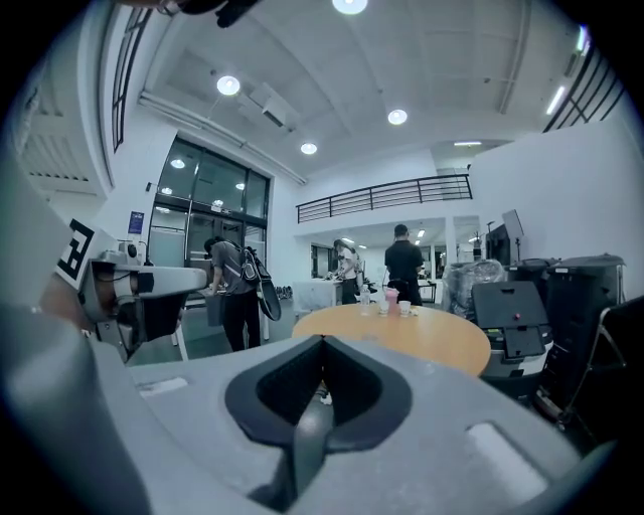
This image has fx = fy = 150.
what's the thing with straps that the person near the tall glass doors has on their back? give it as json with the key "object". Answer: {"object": "backpack"}
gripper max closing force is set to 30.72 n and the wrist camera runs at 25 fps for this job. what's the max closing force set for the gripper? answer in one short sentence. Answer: the max closing force is set to 30.72 n.
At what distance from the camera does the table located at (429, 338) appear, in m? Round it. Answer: 0.5 m
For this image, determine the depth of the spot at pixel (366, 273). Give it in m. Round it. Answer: 7.8 m
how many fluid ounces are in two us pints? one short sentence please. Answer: two us pints is 32 us fluid ounces.
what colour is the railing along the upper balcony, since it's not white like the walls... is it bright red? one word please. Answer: black
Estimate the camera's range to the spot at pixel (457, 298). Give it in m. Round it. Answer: 1.1 m
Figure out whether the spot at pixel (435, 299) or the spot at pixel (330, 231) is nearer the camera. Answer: the spot at pixel (435, 299)
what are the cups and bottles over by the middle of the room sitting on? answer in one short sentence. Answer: they're sitting on the round table.
